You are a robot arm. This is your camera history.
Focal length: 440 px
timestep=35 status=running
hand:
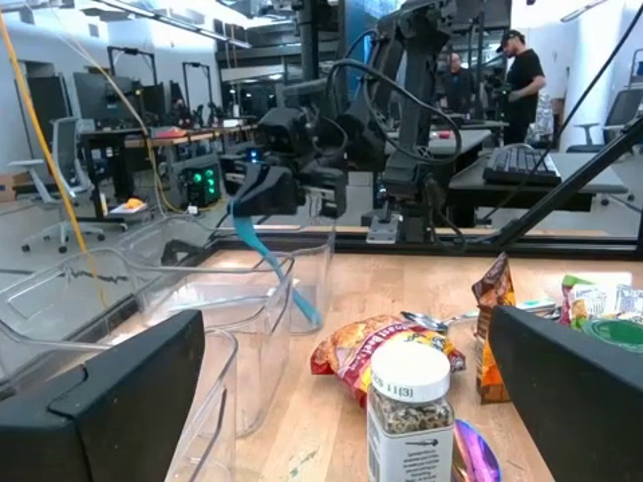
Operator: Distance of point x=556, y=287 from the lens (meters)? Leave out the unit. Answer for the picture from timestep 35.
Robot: 0.613
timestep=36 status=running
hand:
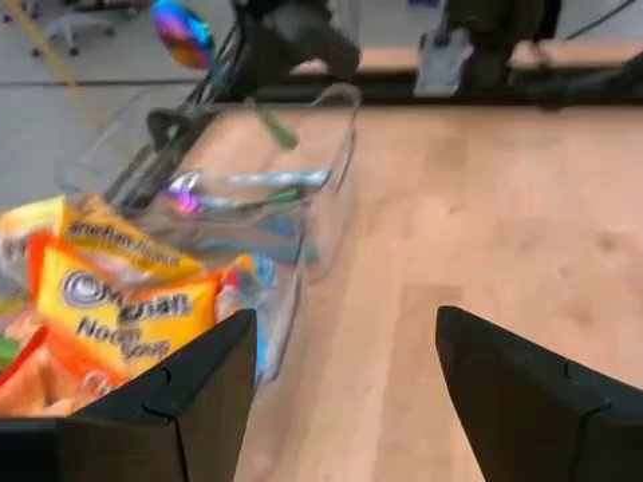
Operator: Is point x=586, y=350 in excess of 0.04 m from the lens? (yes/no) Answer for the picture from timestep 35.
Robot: Yes
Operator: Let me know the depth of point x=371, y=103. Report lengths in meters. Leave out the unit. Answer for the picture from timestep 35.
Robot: 0.613
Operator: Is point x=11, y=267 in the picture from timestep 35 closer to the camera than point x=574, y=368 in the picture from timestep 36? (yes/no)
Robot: No
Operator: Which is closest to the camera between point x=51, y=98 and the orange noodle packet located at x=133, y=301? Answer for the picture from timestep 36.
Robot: orange noodle packet located at x=133, y=301
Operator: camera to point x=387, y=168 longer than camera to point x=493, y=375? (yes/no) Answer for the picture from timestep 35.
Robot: Yes
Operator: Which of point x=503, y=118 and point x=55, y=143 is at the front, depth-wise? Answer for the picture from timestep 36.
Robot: point x=503, y=118
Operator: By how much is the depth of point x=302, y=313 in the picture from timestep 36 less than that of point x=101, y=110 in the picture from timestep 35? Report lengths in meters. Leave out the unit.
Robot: 3.274
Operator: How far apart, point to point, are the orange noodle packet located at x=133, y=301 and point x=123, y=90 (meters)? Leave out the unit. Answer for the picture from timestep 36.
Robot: 2.966
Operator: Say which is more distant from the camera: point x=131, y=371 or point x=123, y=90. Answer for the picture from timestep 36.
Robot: point x=123, y=90
